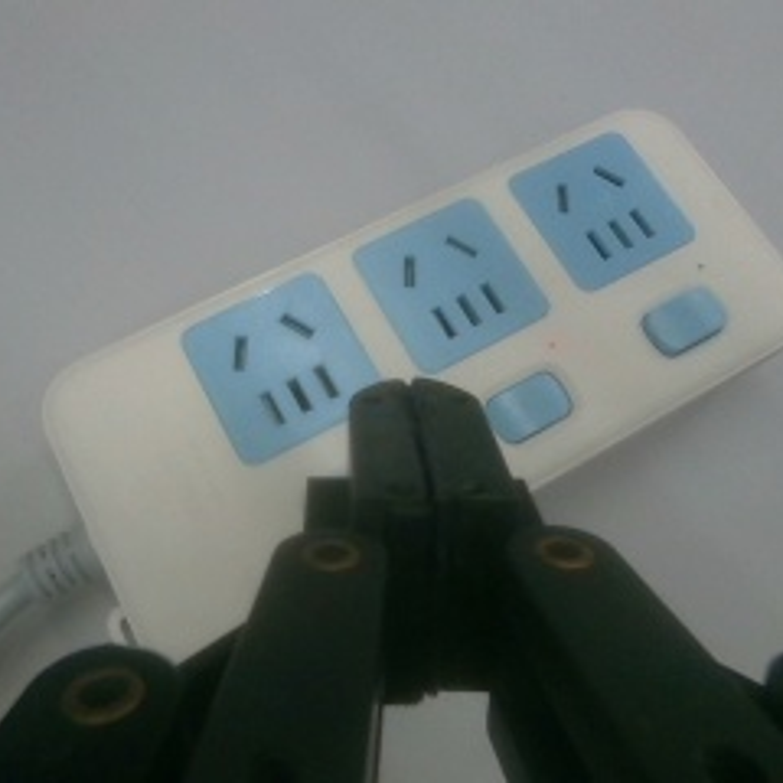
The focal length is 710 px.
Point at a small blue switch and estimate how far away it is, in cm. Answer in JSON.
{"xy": [530, 402], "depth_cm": 15.2}
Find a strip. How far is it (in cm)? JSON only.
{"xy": [422, 350], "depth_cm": 15.4}
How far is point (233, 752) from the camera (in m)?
0.048
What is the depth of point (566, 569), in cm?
6.9
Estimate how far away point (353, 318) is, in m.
0.156
